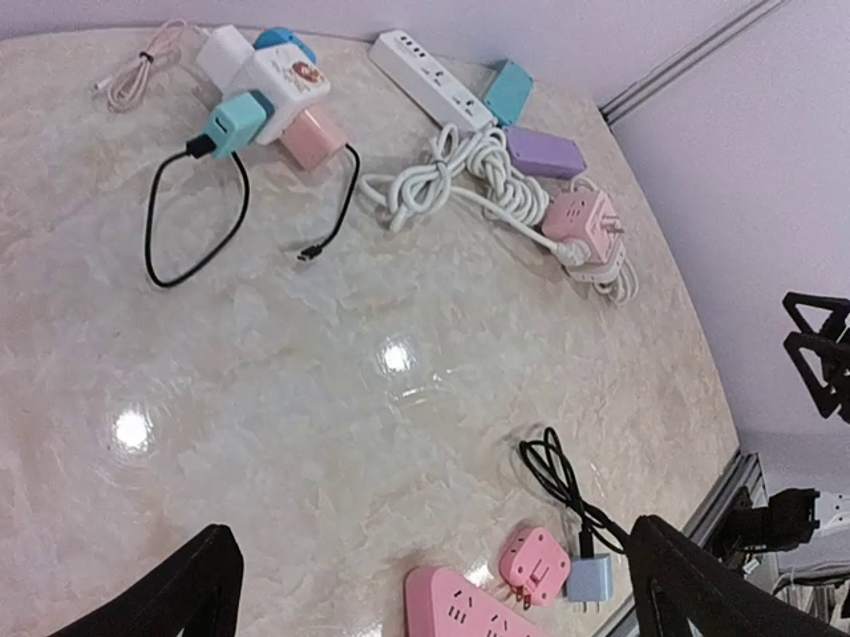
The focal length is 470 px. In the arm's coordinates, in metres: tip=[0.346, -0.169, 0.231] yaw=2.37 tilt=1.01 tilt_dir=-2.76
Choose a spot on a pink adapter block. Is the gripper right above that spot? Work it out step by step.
Pink adapter block: at (535, 563)
Where the gripper would land: (244, 524)
Gap right in the picture ~ 0.238 m
Gap up in the picture ~ -0.037 m
Picture right, in the arm's axes = (cos(yaw), sin(yaw)) = (cos(2.37), sin(2.37)) = (-0.717, 0.697)
Picture up, in the arm's axes = (-sin(yaw), cos(yaw)) = (-0.697, -0.717)
Move = gap right * picture right + gap up * picture up = 0.238 * (-0.717, 0.697) + (-0.037) * (-0.697, -0.717) = (-0.145, 0.192) m
Goal = tip + move = (0.346, -0.169) + (-0.145, 0.192) = (0.201, 0.023) m
Distance to move = sqrt((-0.145)**2 + 0.192**2) = 0.241 m
Lined up (within 0.02 m)? 0.241 >= 0.02, so no
